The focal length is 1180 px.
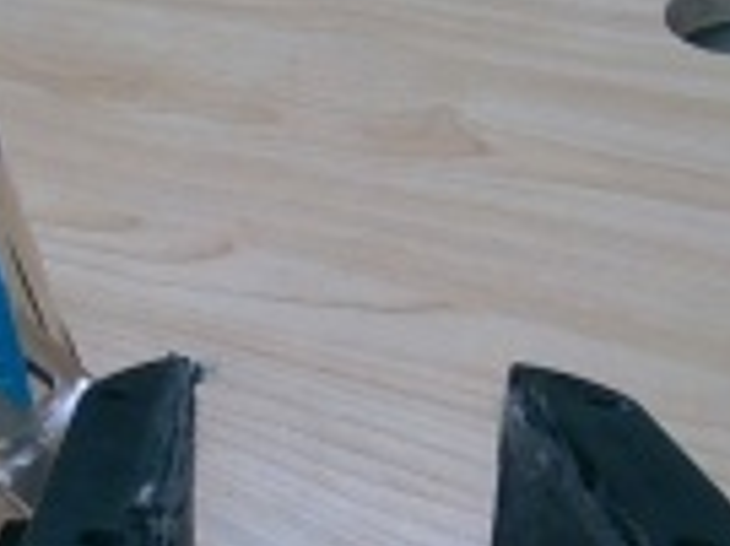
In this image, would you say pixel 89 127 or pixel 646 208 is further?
pixel 89 127

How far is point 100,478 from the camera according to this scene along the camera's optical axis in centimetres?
8.1

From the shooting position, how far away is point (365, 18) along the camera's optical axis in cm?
40.4

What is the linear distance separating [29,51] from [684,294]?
0.252 metres

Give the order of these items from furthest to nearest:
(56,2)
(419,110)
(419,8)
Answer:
(56,2), (419,8), (419,110)

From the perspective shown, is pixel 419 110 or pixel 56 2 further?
pixel 56 2

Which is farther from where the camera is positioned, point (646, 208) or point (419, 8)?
point (419, 8)

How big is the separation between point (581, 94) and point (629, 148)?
0.030 m

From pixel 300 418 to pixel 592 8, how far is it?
0.188 meters

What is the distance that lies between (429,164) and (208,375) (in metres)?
0.095

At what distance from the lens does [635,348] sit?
0.897ft

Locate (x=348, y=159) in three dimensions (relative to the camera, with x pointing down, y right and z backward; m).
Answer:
(-0.032, -0.005, -0.345)

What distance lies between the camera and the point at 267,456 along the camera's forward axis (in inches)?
10.27

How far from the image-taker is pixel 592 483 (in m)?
0.085

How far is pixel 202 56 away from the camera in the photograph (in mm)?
401

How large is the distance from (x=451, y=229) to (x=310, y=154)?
5.7cm

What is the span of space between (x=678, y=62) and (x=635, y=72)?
0.51 inches

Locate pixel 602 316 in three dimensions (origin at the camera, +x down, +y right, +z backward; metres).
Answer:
(0.011, 0.055, -0.283)

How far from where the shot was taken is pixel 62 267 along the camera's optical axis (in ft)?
1.065

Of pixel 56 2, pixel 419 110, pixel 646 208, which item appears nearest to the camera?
pixel 646 208

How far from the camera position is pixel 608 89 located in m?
0.354

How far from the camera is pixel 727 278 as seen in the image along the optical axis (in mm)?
288

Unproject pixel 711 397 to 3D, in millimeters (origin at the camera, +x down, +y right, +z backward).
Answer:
(27, 74, -259)
